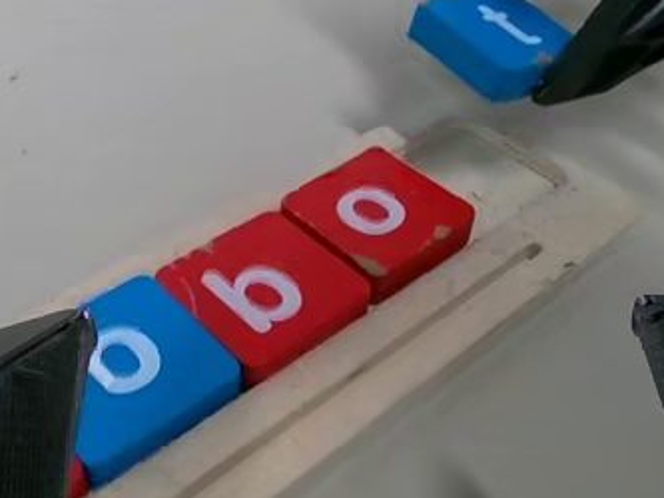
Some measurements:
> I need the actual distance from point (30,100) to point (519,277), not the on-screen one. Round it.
13 cm
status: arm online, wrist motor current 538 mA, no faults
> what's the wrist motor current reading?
The wrist motor current is 538 mA.
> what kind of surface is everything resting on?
a plain, pale grey-white surface
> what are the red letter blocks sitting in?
The red letter blocks are sitting in a wooden tray.
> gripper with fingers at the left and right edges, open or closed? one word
Open
